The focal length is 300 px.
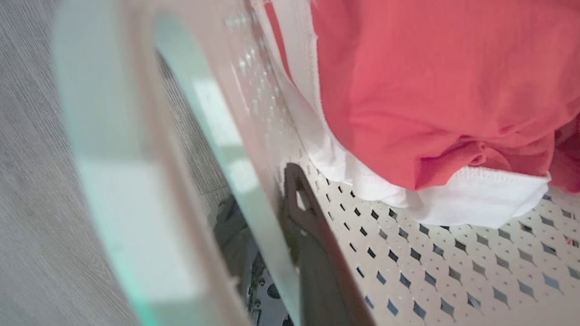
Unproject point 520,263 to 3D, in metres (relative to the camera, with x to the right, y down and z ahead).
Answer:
(0.135, 0.059, 0.182)

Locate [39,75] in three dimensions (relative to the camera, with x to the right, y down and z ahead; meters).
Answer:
(-0.335, -0.116, 0.375)

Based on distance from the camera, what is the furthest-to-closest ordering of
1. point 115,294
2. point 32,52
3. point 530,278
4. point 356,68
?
point 115,294 > point 32,52 > point 530,278 > point 356,68

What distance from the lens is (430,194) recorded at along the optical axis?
175 millimetres

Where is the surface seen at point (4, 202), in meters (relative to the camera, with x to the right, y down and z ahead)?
(-0.441, 0.062, 0.445)

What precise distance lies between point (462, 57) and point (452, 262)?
123mm

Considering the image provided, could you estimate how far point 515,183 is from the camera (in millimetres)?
171

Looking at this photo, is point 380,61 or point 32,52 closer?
point 380,61

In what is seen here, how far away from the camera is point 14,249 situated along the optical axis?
48.1cm

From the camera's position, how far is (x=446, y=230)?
0.195m

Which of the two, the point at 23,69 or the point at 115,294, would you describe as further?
the point at 115,294

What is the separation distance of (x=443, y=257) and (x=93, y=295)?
0.583m

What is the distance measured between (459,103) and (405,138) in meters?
0.028

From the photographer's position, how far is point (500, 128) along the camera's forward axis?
14.4 centimetres

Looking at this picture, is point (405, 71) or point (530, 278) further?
point (530, 278)

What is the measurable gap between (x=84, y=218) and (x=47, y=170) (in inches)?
3.67

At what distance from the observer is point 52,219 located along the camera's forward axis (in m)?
0.465

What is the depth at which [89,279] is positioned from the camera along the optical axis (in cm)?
51.7

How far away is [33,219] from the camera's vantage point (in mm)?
461

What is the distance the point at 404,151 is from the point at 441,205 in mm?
52

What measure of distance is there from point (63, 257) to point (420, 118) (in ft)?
1.933

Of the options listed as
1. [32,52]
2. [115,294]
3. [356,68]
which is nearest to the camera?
[356,68]

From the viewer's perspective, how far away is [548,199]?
199 mm
